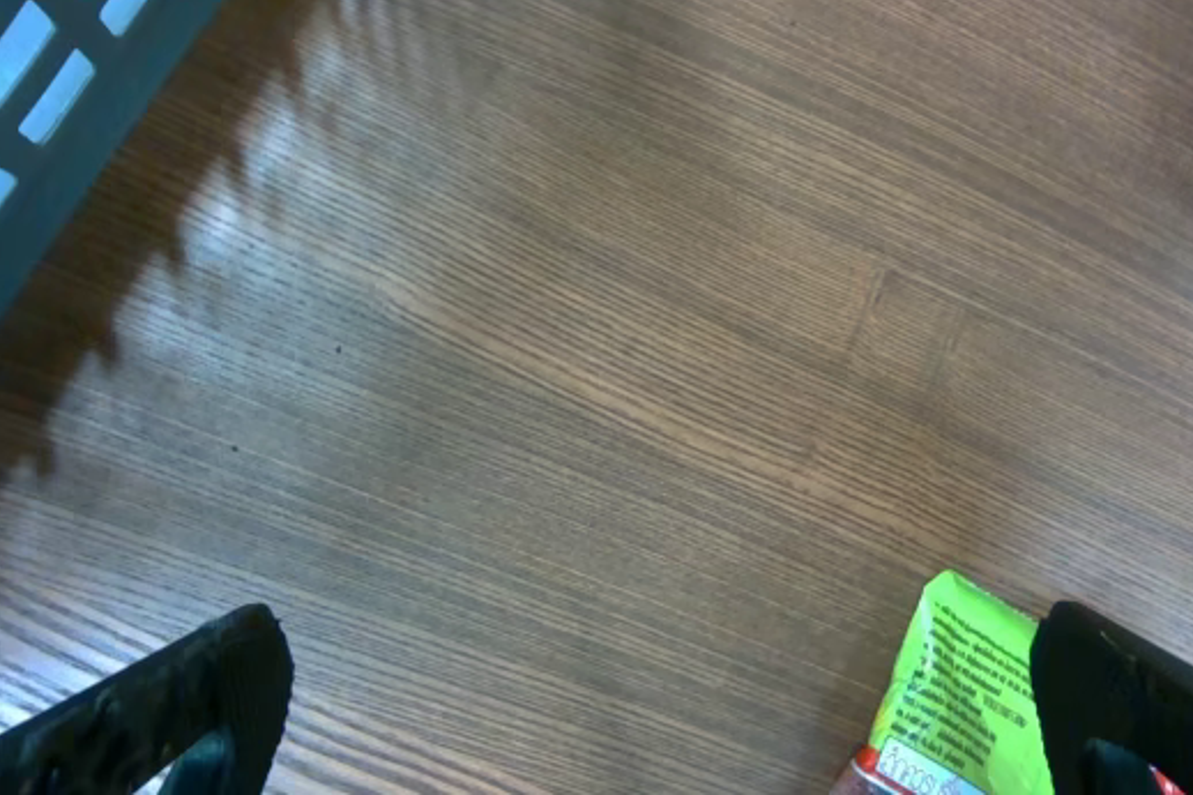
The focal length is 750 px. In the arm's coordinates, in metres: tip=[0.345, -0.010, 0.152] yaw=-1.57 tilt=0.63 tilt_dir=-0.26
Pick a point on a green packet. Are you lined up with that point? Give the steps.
Green packet: pixel (956, 729)
Where the gripper would land, going straight down: (576, 550)
Offset right in the image ~ 0.130 m
Offset up in the image ~ -0.060 m
Image right, in the arm's axes = (cos(yaw), sin(yaw)) = (cos(-1.57), sin(-1.57)) = (0.001, -1.000)
Image up, in the arm's axes = (-sin(yaw), cos(yaw)) = (1.000, 0.001)
Move = offset right * image right + offset up * image up = 0.130 * (0.001, -1.000) + (-0.060) * (1.000, 0.001) = (-0.060, -0.130) m
Target = tip + move = (0.345, -0.010) + (-0.060, -0.130) = (0.285, -0.140) m
Distance to move = sqrt((-0.060)**2 + (-0.130)**2) = 0.143 m
Lined up (within 0.02 m)? 0.143 >= 0.02, so no
